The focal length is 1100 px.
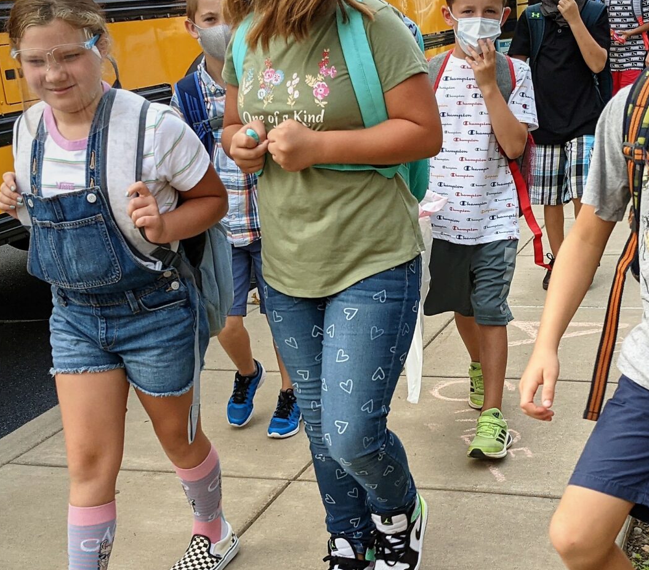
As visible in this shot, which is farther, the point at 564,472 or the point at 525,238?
the point at 525,238

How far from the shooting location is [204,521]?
128 inches

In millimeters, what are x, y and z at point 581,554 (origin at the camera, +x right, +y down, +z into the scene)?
(479, 502, 2001)

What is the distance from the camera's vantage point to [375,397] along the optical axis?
2713mm

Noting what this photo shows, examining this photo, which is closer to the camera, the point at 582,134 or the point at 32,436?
the point at 32,436

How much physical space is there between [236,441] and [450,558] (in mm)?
1365

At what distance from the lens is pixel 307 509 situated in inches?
144

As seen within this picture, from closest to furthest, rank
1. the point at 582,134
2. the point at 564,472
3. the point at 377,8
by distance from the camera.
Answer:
the point at 377,8
the point at 564,472
the point at 582,134

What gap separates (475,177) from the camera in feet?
13.1

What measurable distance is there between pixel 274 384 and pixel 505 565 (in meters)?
2.02

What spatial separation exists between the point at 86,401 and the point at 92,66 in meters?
0.82

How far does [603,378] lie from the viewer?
220cm

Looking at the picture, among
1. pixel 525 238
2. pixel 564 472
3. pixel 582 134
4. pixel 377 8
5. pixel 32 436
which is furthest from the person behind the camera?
pixel 525 238

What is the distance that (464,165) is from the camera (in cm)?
401

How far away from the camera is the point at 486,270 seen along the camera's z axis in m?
3.97

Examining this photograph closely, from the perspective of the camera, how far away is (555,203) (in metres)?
5.75

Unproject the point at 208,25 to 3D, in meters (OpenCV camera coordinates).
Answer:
(-0.40, -0.91, 3.98)

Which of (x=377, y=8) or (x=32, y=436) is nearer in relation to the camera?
(x=377, y=8)

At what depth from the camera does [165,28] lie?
6.47 meters

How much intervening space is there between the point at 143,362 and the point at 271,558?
869mm

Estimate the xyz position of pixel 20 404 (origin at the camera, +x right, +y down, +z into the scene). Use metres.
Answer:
(-1.45, 0.58, 5.36)

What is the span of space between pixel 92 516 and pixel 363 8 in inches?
56.1

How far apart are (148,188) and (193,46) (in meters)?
4.22
